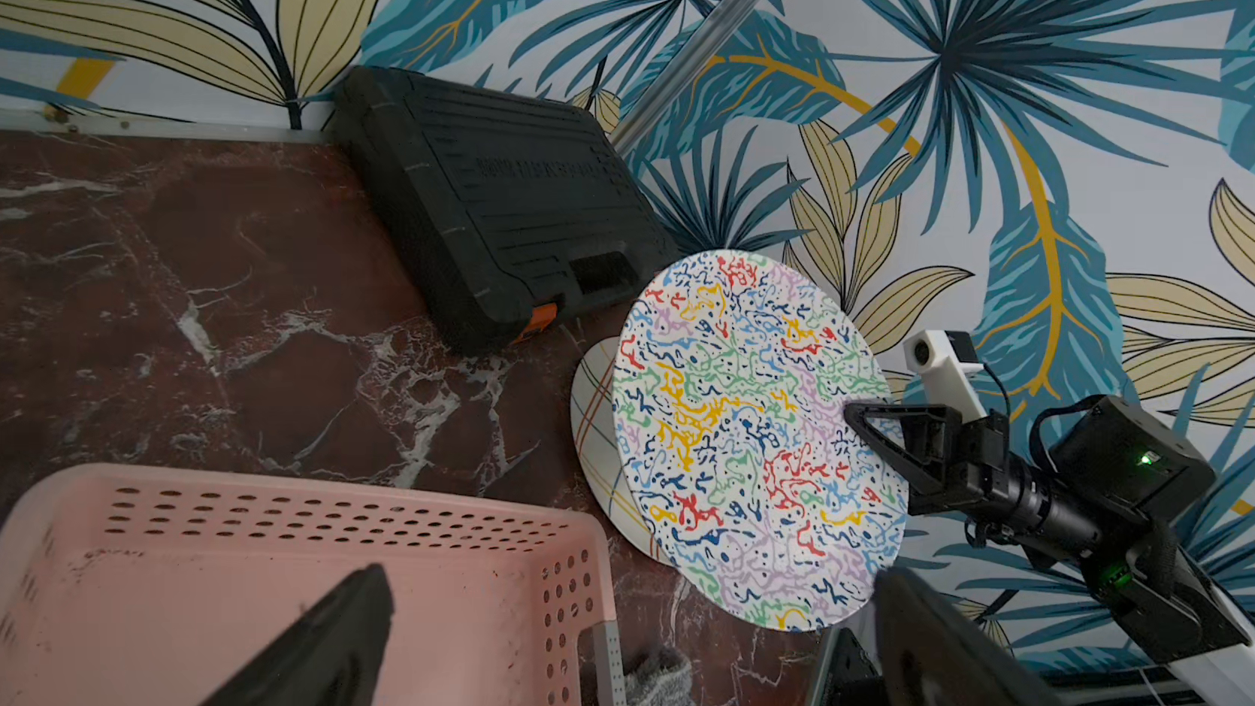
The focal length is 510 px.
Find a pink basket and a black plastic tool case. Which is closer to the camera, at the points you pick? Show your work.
Pink basket: pixel (146, 574), depth ≈ 26.5 cm
Black plastic tool case: pixel (512, 207), depth ≈ 50.9 cm
Comparison: 26.5 < 50.9
Answer: pink basket
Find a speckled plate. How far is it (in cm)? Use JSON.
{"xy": [767, 499], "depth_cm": 35.2}
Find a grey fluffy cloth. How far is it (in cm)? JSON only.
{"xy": [662, 681], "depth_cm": 39.2}
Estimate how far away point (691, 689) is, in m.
0.456
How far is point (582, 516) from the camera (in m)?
0.369
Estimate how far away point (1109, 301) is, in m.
0.605
